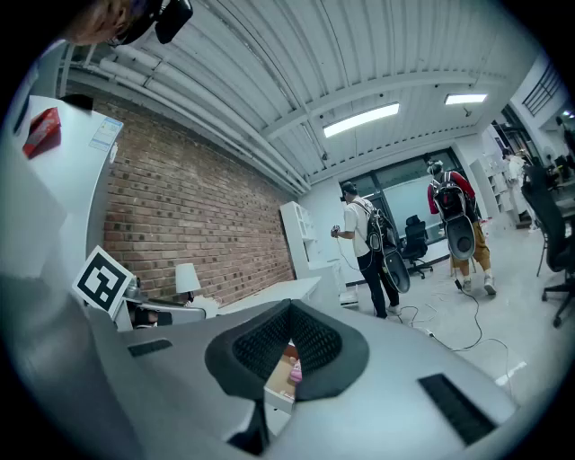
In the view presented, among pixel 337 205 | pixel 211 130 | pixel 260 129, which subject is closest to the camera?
pixel 211 130

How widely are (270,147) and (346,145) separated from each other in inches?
78.83

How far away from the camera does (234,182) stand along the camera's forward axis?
1695mm

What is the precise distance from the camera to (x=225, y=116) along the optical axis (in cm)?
136.6

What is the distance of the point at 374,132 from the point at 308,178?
2.07m

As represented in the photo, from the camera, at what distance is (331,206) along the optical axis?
353.8cm

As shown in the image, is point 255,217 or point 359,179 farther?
point 359,179

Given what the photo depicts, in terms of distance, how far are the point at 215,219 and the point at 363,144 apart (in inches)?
142.40

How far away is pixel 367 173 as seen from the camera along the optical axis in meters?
3.57

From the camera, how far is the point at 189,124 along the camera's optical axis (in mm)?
1135

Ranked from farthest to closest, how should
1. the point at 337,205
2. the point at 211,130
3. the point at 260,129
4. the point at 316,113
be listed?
the point at 337,205 > the point at 260,129 > the point at 316,113 > the point at 211,130

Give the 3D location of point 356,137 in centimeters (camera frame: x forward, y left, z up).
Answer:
(258.5, -149.4, 210.9)

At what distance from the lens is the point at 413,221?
2.69 meters

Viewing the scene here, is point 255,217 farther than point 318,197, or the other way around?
point 318,197

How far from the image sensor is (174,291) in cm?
76.0

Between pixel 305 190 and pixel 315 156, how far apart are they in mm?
952

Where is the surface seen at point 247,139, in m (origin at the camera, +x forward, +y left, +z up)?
(1.835, 0.671, 1.406)

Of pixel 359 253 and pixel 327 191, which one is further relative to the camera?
pixel 327 191

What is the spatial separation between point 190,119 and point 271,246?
6.548 feet

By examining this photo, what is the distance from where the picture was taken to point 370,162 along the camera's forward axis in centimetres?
312.5

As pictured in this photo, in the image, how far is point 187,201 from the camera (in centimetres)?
104.1

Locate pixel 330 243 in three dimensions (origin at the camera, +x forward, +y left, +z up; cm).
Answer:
(346.4, -102.9, -36.0)

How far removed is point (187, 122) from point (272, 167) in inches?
63.27
